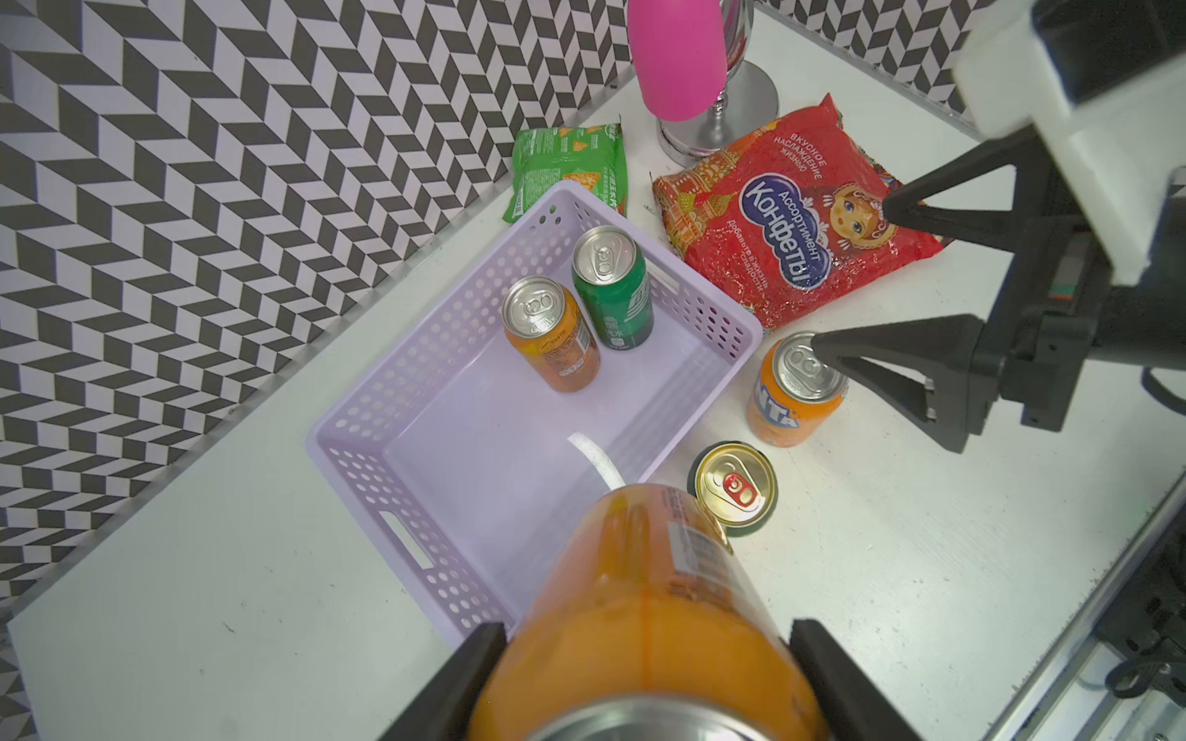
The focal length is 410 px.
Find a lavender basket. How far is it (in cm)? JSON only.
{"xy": [442, 451], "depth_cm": 44.2}
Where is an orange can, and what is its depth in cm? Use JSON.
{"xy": [800, 387], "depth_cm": 30.7}
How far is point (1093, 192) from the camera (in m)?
0.130
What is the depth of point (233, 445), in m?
0.470
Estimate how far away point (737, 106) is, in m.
0.500
